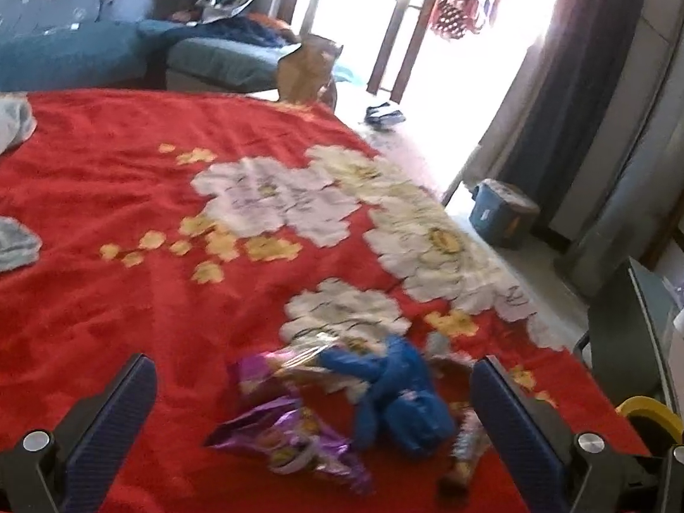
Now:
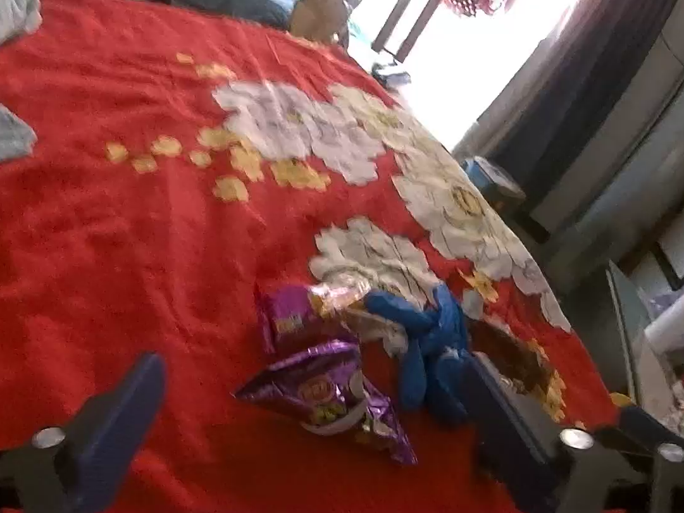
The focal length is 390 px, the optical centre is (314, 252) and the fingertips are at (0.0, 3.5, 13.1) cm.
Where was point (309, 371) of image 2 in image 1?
[263, 423]
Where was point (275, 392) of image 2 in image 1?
[240, 441]
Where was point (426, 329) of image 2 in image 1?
[376, 378]
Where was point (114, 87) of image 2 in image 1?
[104, 188]
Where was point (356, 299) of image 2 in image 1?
[309, 359]
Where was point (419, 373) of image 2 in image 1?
[370, 416]
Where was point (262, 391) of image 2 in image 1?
[229, 441]
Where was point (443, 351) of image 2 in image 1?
[398, 394]
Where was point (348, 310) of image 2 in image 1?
[303, 369]
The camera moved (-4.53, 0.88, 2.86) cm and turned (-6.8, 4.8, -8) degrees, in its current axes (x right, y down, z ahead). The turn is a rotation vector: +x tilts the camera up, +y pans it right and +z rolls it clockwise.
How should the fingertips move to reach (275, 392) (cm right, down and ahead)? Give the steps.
Same point in image 1: (240, 441)
Lens distortion: too large to triangulate
Depth by eye ≈ 13.5 cm
Right of the camera ≈ -1.4 cm
Down from the camera ≈ 5.1 cm
From the fingertips = (right, down, depth) - fingertips = (-1.4, 5.1, 13.5) - (0.0, 3.5, 13.1) = (-1.4, 1.6, 0.4) cm
Would the fingertips close on that exact spot? maybe
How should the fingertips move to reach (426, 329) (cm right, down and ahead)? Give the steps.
Same point in image 1: (376, 378)
Lens distortion: small
Without the rotation = (376, 378) rotated by (6.8, -4.8, 8) degrees = (327, 333)
Parallax in x = 327 - 426 = -99 px
Pixels from centre = 327 - 314 = 13 px
Depth = (focal length · move right - pixels from centre · move ahead) / parallax = (390 · (-4.53) - 13 · 2.86) / (-99) = (-1766.7 - 37.18) / (-99) = -1803.88 / (-99) = 18.2 cm
Right of the camera ≈ 5.5 cm
Down from the camera ≈ 3.8 cm
From the fingertips = (right, down, depth) - fingertips = (5.5, 3.8, 18.2) - (0.0, 3.5, 13.1) = (5.5, 0.3, 5.1) cm
Would the fingertips close on that exact spot? no
